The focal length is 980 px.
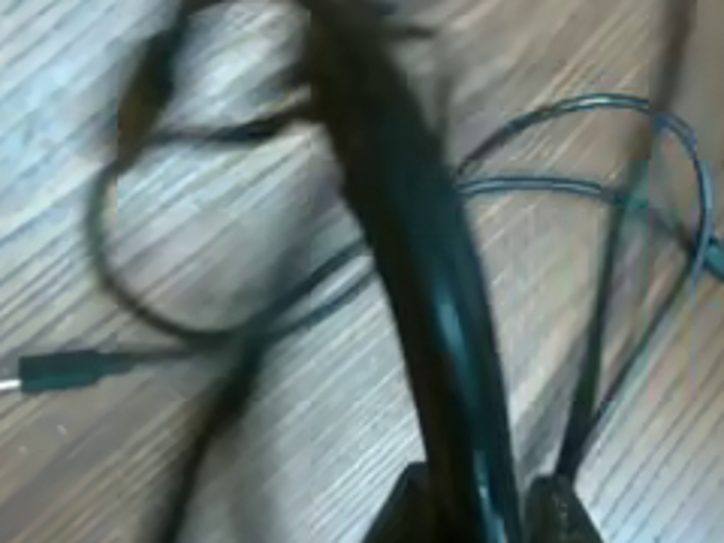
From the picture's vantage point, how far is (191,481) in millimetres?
358

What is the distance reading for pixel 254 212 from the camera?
0.36 meters

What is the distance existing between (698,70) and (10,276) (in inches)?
10.97

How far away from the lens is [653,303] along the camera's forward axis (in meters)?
0.40

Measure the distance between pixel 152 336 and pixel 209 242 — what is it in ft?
0.12

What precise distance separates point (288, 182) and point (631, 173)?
141 mm

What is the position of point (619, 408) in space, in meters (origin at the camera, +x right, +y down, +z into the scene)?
(0.104, 0.055, 0.391)

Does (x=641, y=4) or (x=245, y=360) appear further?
(x=641, y=4)

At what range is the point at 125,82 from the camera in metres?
0.35

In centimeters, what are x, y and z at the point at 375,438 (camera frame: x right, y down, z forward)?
(0.7, 6.1, 37.1)

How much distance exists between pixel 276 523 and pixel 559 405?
114 mm

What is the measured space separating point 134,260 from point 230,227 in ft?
0.11

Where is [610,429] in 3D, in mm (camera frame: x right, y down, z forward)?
(100, 63, 390)

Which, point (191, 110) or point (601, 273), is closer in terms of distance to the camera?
point (191, 110)

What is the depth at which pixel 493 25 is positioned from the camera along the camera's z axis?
38.3 cm

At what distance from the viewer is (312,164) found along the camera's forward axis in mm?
367

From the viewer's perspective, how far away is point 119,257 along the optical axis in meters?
0.35

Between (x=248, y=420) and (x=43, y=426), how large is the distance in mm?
66

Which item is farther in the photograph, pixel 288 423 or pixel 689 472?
pixel 689 472

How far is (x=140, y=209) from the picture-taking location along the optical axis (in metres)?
0.35

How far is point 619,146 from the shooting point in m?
0.39
